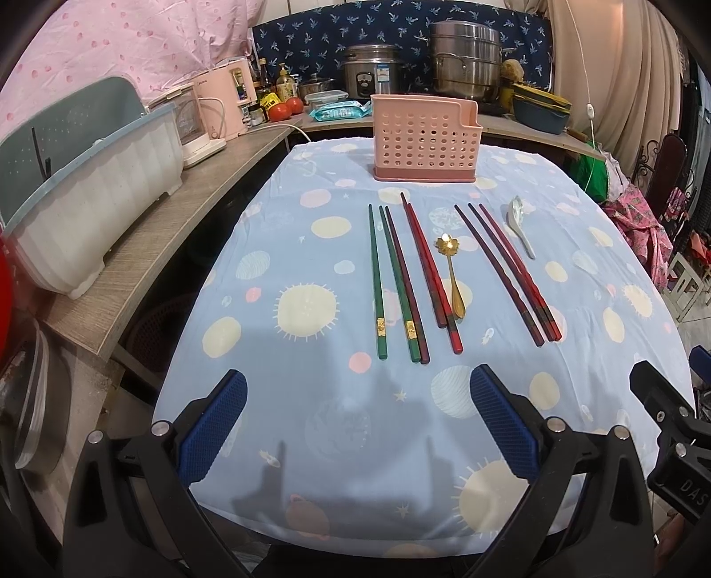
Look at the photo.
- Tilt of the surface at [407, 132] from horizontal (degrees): 89
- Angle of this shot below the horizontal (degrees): 48
